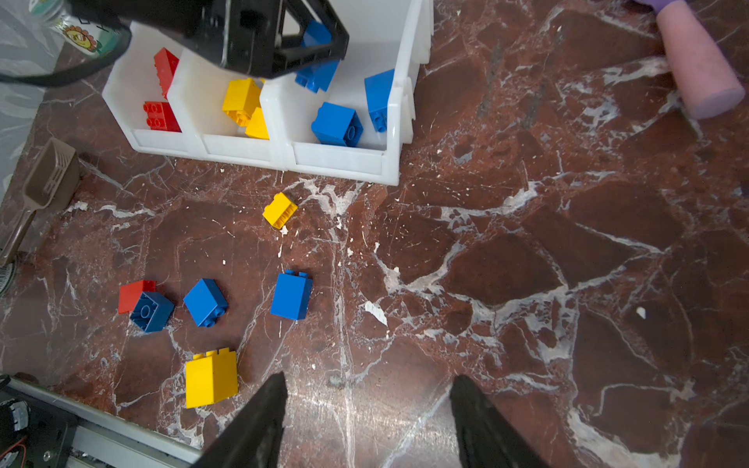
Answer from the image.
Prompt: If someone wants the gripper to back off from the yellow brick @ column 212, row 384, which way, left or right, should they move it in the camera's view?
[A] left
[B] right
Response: [B] right

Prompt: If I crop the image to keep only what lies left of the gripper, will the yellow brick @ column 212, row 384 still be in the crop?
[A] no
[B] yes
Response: [B] yes

